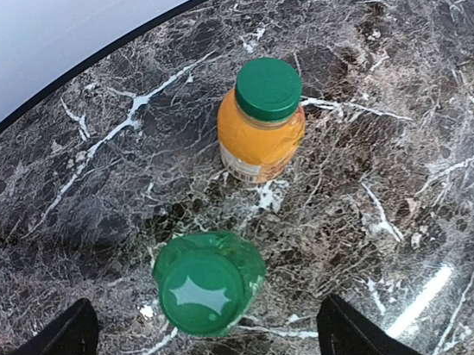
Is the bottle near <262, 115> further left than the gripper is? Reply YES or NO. NO
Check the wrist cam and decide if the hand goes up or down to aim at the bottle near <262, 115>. The answer is up.
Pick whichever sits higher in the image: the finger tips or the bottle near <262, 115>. The bottle near <262, 115> is higher in the image.
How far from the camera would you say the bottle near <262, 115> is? I'd say 164 mm.
